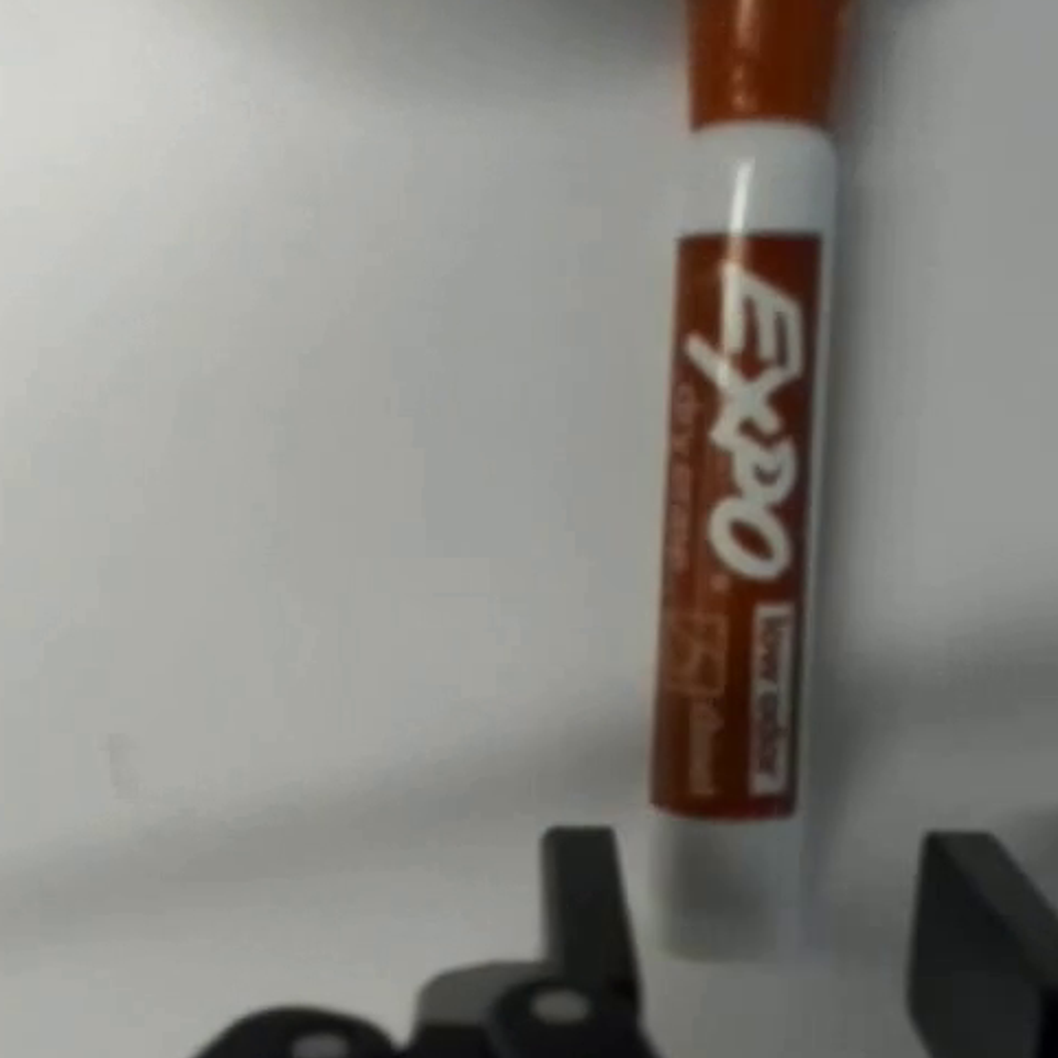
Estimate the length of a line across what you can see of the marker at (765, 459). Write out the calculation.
Physical size ≈ 1.6 cm
Opposite edges: (669, 454), (822, 462)
Apparent size = √((822 - 669)² + (462 - 454)²) = 153 px
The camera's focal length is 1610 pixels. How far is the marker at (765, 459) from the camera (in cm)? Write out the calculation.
Distance = focal length · physical size / apparent size = 1610 · 1.6 / 153 = 16.8 cm
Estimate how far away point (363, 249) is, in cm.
18.0
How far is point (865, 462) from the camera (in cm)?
18.3
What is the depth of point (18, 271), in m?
0.181
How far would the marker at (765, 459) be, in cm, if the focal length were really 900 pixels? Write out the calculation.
Distance = focal length · physical size / apparent size = 900 · 1.6 / 153 = 9.4 cm
